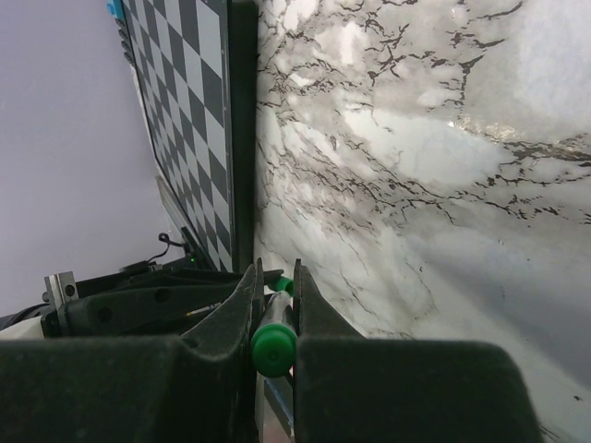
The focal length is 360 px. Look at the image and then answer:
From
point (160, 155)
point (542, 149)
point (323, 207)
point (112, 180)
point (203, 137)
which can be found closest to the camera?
point (542, 149)

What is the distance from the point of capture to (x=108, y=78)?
2.171ft

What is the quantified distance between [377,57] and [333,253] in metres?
0.112

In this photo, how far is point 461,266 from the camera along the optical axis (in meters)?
0.133

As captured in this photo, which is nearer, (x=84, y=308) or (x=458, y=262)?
(x=458, y=262)

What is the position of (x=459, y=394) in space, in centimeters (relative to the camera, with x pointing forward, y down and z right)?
(2.9, 1.4, 1.3)

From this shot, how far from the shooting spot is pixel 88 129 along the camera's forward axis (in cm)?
68.7

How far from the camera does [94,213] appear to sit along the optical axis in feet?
2.540

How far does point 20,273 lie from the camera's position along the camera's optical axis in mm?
757

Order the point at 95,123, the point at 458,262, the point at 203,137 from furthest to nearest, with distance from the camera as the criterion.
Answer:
the point at 95,123 > the point at 203,137 > the point at 458,262

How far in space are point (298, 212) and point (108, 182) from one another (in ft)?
2.158

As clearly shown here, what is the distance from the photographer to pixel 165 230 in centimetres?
89.1

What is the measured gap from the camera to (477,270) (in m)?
0.127

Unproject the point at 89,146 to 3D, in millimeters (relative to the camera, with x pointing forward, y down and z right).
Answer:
(702, -151, -408)

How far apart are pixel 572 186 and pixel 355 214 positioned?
0.324ft

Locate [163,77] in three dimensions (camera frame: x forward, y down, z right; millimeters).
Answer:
(349, -141, -130)

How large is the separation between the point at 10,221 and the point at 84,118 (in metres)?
0.251

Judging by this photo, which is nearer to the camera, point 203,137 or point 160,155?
point 203,137

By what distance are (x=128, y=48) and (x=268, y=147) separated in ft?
1.307

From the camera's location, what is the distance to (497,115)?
104 mm

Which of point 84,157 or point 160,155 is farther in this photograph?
point 84,157

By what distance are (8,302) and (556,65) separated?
0.994 meters

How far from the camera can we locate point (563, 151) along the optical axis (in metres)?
0.092
